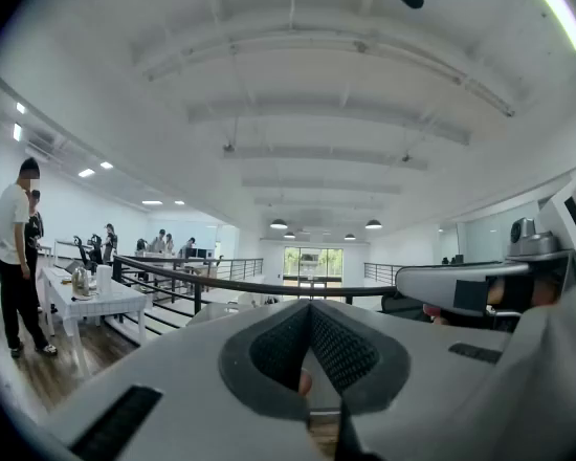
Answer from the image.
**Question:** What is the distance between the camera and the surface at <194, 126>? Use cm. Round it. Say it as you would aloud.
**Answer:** two hundred sixty-two centimetres

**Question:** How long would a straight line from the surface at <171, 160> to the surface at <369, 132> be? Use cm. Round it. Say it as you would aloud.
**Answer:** three hundred eighty-two centimetres

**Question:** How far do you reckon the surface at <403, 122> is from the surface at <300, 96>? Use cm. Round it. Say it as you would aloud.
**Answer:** one hundred eighty-eight centimetres

